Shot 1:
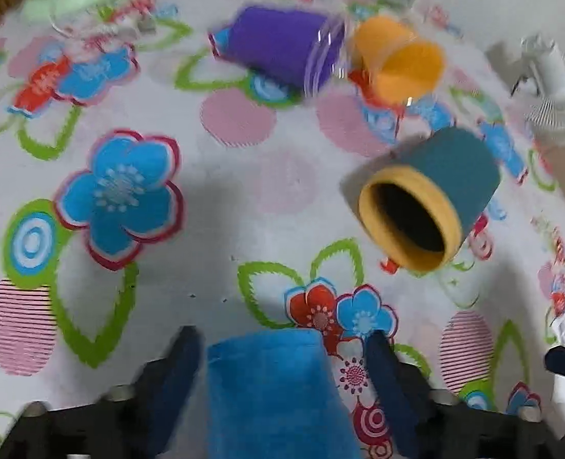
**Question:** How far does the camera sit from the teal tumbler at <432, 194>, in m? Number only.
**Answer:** 0.149

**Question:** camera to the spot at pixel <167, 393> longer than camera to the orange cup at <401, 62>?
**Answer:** no

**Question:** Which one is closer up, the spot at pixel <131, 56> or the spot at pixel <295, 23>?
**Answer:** spot at pixel <295, 23>

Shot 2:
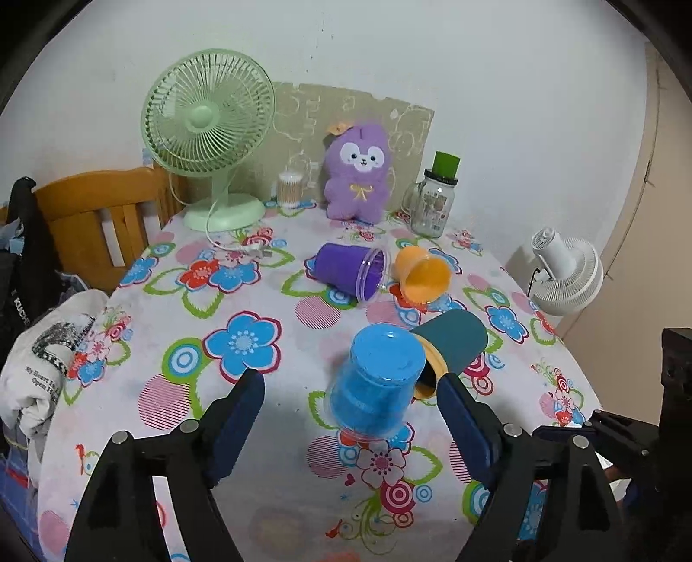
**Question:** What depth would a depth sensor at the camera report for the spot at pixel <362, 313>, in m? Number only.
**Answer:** 0.325

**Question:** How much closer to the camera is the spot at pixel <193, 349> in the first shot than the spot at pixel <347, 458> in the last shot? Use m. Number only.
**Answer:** 0.084

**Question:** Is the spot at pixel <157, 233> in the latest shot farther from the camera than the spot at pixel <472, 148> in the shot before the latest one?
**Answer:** yes

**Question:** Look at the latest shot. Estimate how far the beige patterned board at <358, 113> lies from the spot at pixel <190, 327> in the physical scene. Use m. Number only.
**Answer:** 0.533

